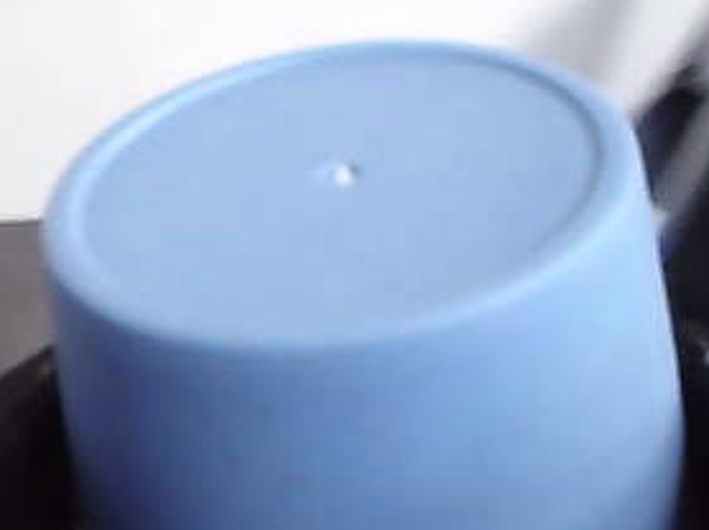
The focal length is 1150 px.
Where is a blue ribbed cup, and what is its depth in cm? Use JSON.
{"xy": [345, 220], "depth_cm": 9.9}
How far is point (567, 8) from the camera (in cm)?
113.5
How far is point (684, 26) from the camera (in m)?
1.301
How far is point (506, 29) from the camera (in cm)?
109.0
